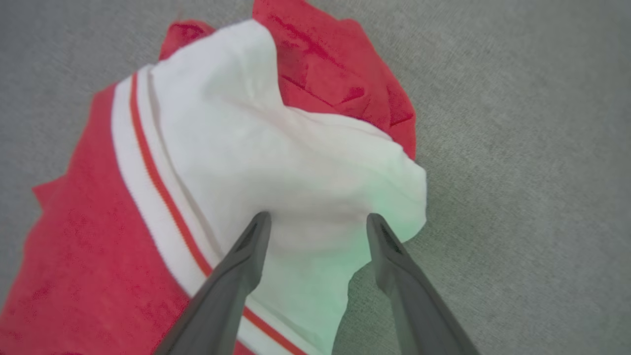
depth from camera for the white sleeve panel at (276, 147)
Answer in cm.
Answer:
9.8 cm
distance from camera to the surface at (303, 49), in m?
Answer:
0.124 m
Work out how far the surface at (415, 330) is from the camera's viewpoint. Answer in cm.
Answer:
6.1 cm
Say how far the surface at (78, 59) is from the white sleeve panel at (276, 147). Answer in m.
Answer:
0.142 m
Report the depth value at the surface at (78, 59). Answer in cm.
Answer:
13.6 cm
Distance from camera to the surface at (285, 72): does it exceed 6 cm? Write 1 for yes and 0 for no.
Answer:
1
